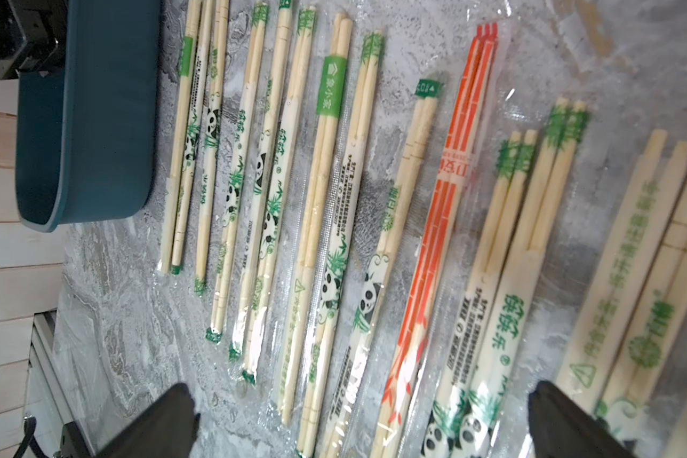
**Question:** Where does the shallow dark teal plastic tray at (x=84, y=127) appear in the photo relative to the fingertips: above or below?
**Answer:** In the photo, the shallow dark teal plastic tray at (x=84, y=127) is above the fingertips.

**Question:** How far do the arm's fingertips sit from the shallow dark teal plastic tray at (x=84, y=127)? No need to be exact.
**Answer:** About 27 centimetres straight-line.

